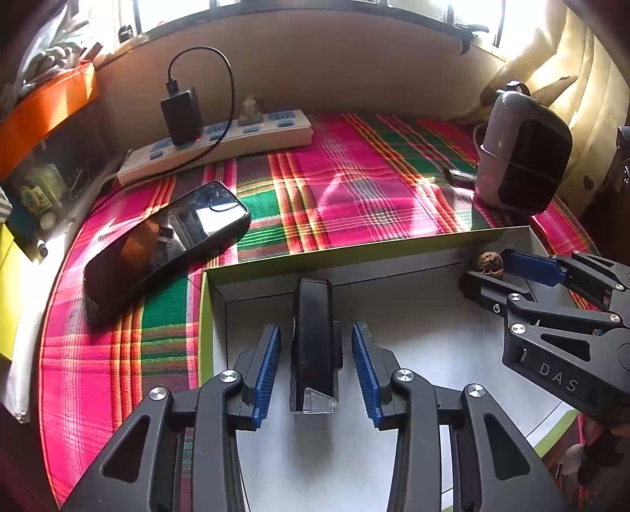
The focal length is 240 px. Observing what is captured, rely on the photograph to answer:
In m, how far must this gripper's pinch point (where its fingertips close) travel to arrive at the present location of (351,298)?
0.03

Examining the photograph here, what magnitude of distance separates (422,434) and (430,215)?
0.18 metres

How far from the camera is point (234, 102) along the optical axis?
21.2 cm

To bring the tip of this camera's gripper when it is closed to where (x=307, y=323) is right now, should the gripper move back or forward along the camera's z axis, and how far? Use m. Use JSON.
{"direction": "back", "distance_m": 0.024}

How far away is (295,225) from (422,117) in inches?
15.17

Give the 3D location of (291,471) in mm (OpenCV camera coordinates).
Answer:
(-11, 99, 87)

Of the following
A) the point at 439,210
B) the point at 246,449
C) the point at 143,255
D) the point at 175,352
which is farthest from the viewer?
the point at 439,210

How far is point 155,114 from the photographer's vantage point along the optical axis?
0.29 metres

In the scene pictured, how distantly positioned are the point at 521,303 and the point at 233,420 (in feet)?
0.43

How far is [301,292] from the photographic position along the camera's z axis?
0.12m

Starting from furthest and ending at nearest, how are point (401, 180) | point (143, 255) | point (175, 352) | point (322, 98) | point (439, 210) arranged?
point (322, 98) → point (401, 180) → point (439, 210) → point (143, 255) → point (175, 352)

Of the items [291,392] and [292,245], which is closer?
[291,392]

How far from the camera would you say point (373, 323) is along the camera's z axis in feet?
0.44

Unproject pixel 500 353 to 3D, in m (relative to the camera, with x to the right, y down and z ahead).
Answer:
(0.122, 0.056, 0.118)

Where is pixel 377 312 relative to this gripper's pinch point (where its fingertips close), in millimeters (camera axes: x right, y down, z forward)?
(37, -9, 7)

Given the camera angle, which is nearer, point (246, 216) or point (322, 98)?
point (246, 216)

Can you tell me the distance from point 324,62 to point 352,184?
0.879 ft

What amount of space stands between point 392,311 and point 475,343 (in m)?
0.06

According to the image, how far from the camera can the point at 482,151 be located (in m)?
0.18

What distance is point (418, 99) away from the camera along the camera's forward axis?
0.35 meters

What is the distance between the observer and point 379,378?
0.07 m

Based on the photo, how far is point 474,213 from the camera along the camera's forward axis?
0.20 metres

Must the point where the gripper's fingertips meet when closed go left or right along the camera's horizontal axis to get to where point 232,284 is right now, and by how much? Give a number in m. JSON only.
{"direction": "left", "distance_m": 0.045}

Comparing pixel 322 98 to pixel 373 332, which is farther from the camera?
pixel 322 98

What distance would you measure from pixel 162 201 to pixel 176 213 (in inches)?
2.32

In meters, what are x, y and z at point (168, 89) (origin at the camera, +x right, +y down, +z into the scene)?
(-0.173, -0.211, 0.189)

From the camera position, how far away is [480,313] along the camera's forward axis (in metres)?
0.14
